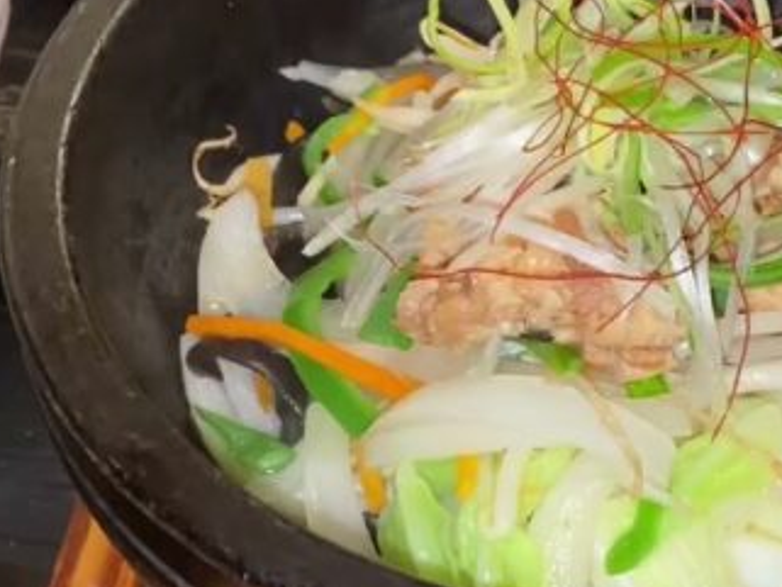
how wide the sliced onion at (515, 427) is?
1.2 cm.
What is the distance between the camera and the carrot strip at (308, 349)?
45.2 cm.
Measure longest side of the carrot strip at (308, 349).
4.2 cm.
